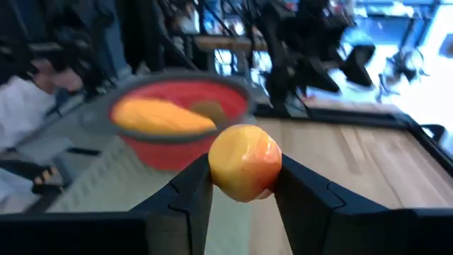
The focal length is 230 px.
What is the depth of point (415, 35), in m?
3.71
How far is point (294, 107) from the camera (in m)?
0.71
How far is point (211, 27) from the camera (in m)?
1.84
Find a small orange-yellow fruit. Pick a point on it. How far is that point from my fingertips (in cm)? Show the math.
Where the fingertips would meet: at (247, 165), depth ≈ 10.9 cm
Small orange-yellow fruit: at (244, 156), depth ≈ 8.9 cm
Forward = object depth − fingertip depth = 8.9 − 10.9 = -2.0 cm
Right of the fingertips ≈ -0.3 cm
Down from the fingertips ≈ -0.7 cm
Straight-line distance = √(forward² + right² + down²) = √((-2.0)² + (-0.3)² + (-0.7)²) = 2.1 cm
